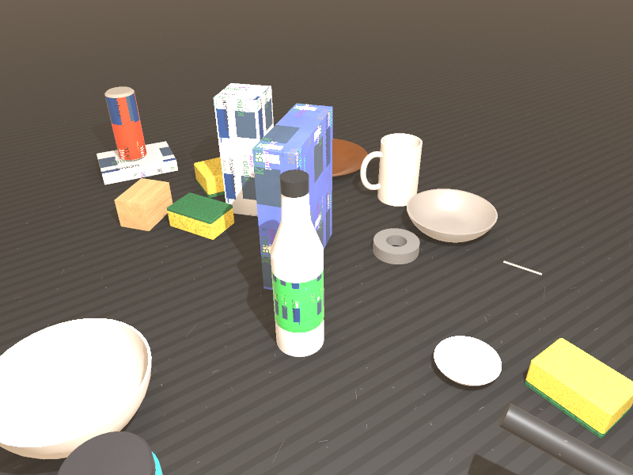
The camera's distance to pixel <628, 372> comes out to 63.0 cm.
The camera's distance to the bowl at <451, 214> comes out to 91.5 cm.
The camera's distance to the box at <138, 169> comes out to 103.8 cm.
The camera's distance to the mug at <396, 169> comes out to 91.2 cm.
